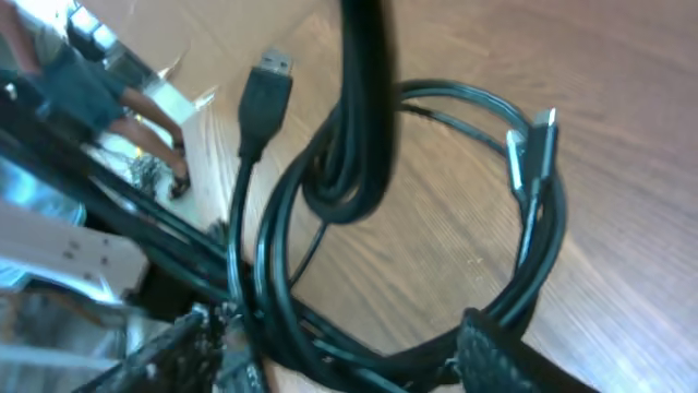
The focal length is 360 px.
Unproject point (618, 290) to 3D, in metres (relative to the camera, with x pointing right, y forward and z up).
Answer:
(0.239, 0.306, -0.084)

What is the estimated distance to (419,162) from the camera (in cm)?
47.4

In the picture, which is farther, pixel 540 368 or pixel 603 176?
pixel 603 176

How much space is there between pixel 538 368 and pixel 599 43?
513 mm

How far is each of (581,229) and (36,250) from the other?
0.50 meters

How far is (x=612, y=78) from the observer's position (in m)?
0.40

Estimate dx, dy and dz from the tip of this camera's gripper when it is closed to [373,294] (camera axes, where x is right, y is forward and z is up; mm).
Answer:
(33, 320, -82)

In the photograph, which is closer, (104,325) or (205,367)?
(205,367)

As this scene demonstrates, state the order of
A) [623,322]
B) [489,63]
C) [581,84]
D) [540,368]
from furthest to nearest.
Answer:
[489,63], [581,84], [623,322], [540,368]

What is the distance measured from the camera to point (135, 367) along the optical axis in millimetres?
61

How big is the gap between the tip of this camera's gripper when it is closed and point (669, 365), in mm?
319

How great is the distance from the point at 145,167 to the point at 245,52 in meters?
2.33

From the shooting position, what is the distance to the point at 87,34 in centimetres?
110.9

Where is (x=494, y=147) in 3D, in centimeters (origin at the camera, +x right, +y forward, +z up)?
(18.1, 43.0, 5.7)

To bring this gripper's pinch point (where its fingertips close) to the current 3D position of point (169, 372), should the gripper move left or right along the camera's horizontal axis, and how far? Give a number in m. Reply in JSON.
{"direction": "left", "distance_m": 0.032}

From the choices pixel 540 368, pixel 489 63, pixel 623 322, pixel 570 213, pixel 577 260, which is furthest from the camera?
pixel 489 63

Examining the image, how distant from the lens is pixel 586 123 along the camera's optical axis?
39.2 cm

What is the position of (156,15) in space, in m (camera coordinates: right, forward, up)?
(-0.389, 0.720, 0.367)

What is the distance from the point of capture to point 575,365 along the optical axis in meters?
0.30

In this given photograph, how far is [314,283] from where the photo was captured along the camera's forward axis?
461 mm

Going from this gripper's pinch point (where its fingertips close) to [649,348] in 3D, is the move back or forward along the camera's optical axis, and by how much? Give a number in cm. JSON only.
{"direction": "forward", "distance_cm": 18.4}

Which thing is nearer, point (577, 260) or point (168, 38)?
point (577, 260)

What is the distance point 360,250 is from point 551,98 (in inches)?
11.79

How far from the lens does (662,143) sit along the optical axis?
13.64 inches

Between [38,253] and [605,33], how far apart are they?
2.153 feet

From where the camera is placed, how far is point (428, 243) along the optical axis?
16.20 inches

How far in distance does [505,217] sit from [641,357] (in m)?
0.16
